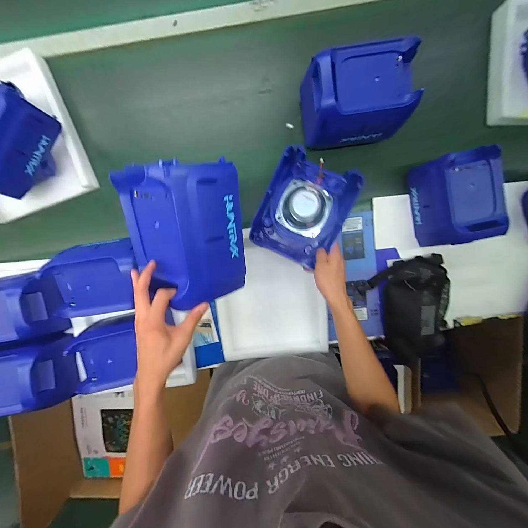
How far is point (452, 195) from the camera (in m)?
0.511
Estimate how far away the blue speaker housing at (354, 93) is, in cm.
52.4
